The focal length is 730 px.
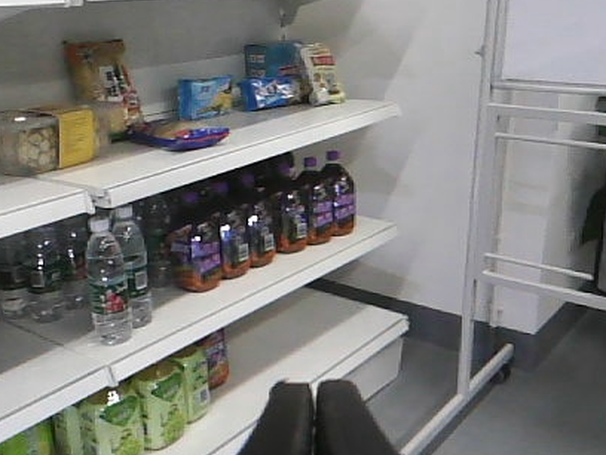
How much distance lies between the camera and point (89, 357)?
123.4 centimetres

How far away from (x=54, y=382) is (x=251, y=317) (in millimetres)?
815

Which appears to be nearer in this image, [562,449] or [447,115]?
[562,449]

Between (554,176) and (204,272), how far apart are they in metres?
0.904

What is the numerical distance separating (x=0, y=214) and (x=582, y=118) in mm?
997

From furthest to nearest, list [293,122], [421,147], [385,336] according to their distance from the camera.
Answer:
[421,147] > [385,336] > [293,122]

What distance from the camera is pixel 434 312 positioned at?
2.106 meters

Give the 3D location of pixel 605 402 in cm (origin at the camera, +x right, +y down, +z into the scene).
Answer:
(75.4, 43.7, 182.9)

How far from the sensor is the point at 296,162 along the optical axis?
6.564 ft

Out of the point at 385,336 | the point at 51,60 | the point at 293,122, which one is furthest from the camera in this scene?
the point at 385,336

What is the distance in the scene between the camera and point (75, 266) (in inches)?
54.93

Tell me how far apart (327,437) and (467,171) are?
1.877m

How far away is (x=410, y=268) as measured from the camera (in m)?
2.116

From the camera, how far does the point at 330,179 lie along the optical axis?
5.570 ft

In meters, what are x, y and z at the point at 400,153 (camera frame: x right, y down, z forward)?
(0.266, -0.202, 2.027)

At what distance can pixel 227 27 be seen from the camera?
5.786 ft

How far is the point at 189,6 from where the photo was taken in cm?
165.9

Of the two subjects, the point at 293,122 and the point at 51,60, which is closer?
the point at 51,60

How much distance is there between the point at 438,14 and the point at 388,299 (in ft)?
2.692

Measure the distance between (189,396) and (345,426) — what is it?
55.08 inches

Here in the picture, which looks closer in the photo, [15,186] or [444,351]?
[15,186]

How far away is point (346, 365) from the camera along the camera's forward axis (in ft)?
5.650

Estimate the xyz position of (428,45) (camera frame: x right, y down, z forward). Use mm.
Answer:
(321, -466, 1904)
